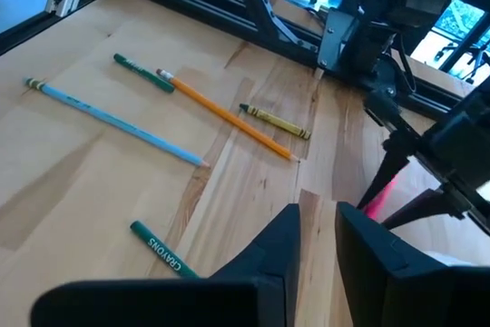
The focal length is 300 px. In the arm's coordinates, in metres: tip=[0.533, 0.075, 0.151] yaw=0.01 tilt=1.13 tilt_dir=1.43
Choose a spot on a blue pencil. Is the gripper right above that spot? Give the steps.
Blue pencil: at (114, 123)
Where the gripper would land: (239, 319)
Offset right in the picture ≈ -0.137 m
Offset up in the picture ≈ 0.150 m
Picture right, in the arm's axes = (cos(yaw), sin(yaw)) = (cos(0.01), sin(0.01)) = (1.000, 0.010)
Picture up, in the arm's axes = (-sin(yaw), cos(yaw)) = (-0.010, 1.000)
Move = offset right × picture right + offset up × picture up = -0.137 × (1.000, 0.010) + 0.150 × (-0.010, 1.000) = (-0.139, 0.149) m
Target = tip + move = (0.533, 0.075) + (-0.139, 0.149) = (0.394, 0.224) m
Distance to move = √((-0.139)² + 0.149²) = 0.204 m
Lined up (within 0.02 m)? 0.204 ≥ 0.02, so no
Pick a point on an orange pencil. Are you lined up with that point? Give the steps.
Orange pencil: at (227, 115)
Where the gripper would land: (239, 319)
Offset right in the picture ≈ -0.039 m
Offset up in the picture ≈ 0.195 m
Picture right, in the arm's axes = (cos(yaw), sin(yaw)) = (cos(0.01), sin(0.01)) = (1.000, 0.010)
Picture up, in the arm's axes = (-sin(yaw), cos(yaw)) = (-0.010, 1.000)
Move = offset right × picture right + offset up × picture up = -0.039 × (1.000, 0.010) + 0.195 × (-0.010, 1.000) = (-0.041, 0.195) m
Target = tip + move = (0.533, 0.075) + (-0.041, 0.195) = (0.492, 0.270) m
Distance to move = √((-0.041)² + 0.195²) = 0.199 m
Lined up (within 0.02 m)? 0.199 ≥ 0.02, so no
